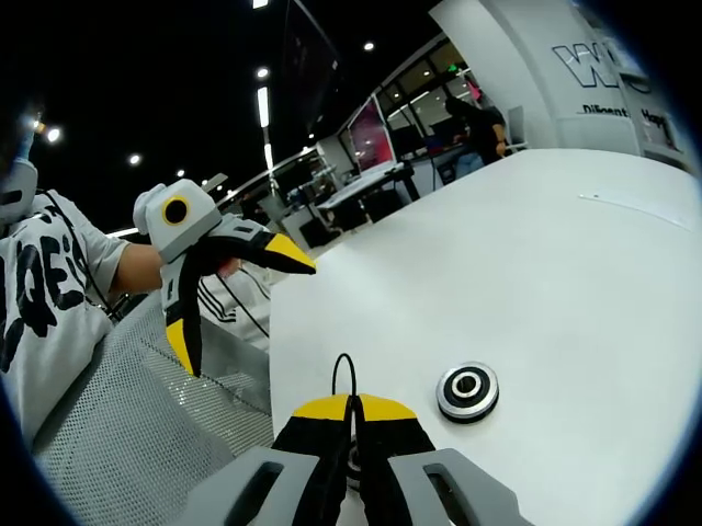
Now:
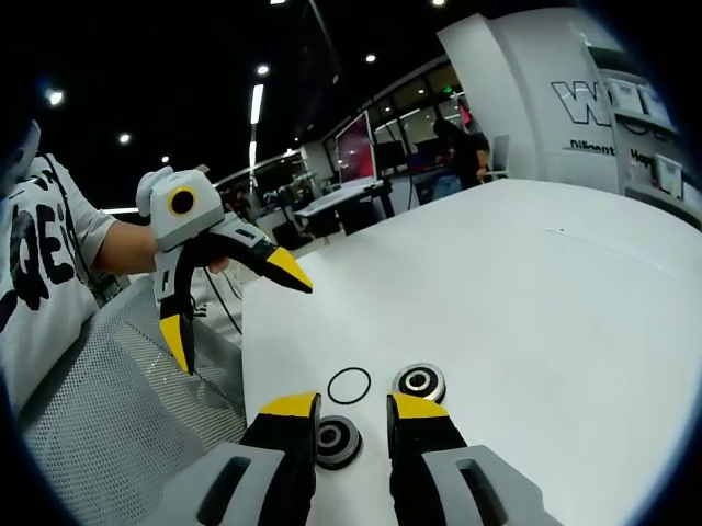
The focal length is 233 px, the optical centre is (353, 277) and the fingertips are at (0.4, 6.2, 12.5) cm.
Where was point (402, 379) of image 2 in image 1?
[447, 383]
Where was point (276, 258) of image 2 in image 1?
[275, 244]
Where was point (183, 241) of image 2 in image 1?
[185, 249]
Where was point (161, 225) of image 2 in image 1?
[160, 237]
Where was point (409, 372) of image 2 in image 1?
[456, 373]
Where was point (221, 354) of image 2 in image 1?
[246, 361]
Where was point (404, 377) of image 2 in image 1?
[450, 380]
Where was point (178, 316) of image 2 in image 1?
[181, 321]
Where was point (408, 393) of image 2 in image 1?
[455, 402]
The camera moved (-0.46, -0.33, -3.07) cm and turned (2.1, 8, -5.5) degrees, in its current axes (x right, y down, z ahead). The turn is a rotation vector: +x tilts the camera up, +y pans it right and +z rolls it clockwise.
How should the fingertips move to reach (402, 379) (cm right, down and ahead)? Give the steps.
In image 1: (447, 383)
Lens distortion: too large to triangulate
Depth ≈ 17.2 cm
Right of the camera ≈ 3.9 cm
Down from the camera ≈ 8.2 cm
Offset = (right, down, depth) - fingertips = (3.9, 8.2, 17.2) - (0.4, 6.2, 12.5) = (3.5, 2.0, 4.7) cm
If I closed now, would that point be between the fingertips? no
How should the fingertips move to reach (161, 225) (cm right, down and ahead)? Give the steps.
In image 1: (160, 237)
Lens distortion: large, but it has little effect on this depth
With the camera's turn undone = (160, 237) rotated by (-2.1, -8, 5.5) degrees = (105, 218)
Shift in x = 105 - 161 = -56 px
Pixels from centre = 105 - 353 = -248 px
Depth = (focal length * move right - pixels from centre * move ahead) / shift = (233 * (-0.46) - (-248) * (-3.07)) / (-56) = (-107.18 - 761.36) / (-56) = -868.54 / (-56) = 15.5 cm
Right of the camera ≈ -17.6 cm
Down from the camera ≈ -4.8 cm
Offset = (right, down, depth) - fingertips = (-17.6, -4.8, 15.5) - (0.4, 6.2, 12.5) = (-18.0, -11.0, 3.0) cm
If I closed now, would that point be between the fingertips? no
